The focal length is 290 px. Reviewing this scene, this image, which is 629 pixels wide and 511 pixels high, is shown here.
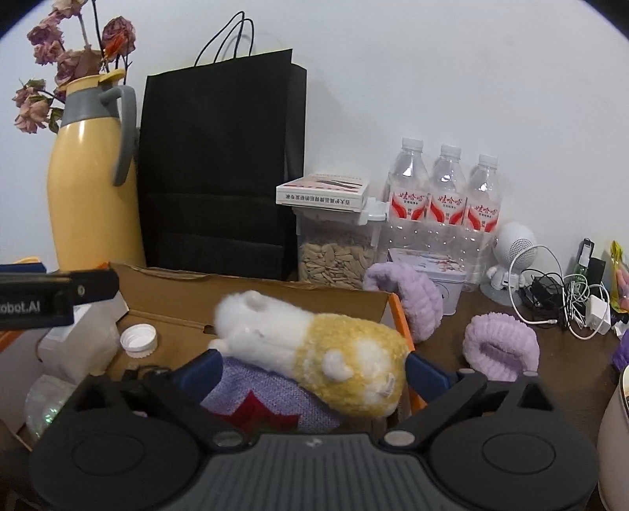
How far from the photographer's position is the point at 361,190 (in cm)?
32.3

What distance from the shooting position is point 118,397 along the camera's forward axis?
0.215 feet

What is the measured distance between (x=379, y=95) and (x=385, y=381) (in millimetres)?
430

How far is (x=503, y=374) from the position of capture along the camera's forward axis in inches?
9.70

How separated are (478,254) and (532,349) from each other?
232mm

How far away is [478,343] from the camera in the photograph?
260 mm

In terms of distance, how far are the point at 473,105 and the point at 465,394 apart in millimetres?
480

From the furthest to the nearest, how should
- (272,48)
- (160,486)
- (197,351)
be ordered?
(272,48)
(197,351)
(160,486)

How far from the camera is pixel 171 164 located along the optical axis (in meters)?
0.379

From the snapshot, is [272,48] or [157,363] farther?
[272,48]

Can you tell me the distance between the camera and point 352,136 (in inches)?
16.61

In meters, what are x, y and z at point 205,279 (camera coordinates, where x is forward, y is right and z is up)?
(0.282, -0.111, 0.004)

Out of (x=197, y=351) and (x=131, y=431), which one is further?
(x=197, y=351)

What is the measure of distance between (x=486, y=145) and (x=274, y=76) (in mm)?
346

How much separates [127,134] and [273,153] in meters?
0.185

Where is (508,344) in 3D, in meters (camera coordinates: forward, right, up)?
(0.235, 0.187, -0.059)

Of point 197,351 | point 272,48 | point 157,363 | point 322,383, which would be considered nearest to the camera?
point 322,383

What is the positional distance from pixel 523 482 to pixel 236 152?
40.7 centimetres

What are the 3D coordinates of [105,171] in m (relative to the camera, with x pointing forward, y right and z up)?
(0.268, -0.254, 0.136)

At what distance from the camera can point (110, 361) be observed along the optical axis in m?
0.236

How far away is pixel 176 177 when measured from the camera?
386 mm

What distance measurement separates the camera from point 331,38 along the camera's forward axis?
34.9 cm

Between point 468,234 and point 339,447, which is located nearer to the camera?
point 339,447
